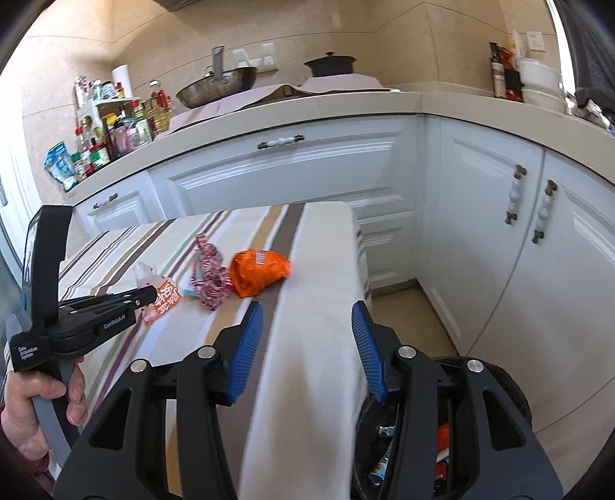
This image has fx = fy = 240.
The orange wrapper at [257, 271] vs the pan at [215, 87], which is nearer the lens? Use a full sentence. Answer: Weighing the orange wrapper at [257, 271] against the pan at [215, 87] for camera distance, the nearer is the orange wrapper.
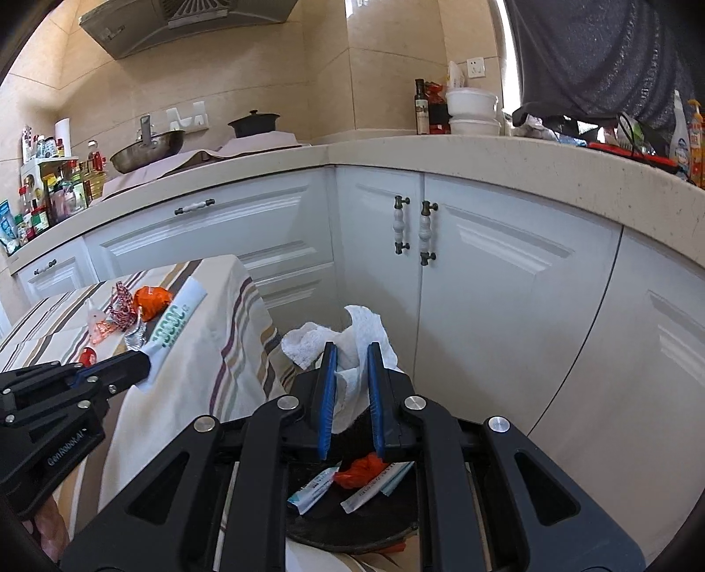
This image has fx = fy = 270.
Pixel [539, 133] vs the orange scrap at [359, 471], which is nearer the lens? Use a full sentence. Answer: Weighing pixel [539, 133] against the orange scrap at [359, 471] for camera distance, the nearer is the orange scrap at [359, 471].
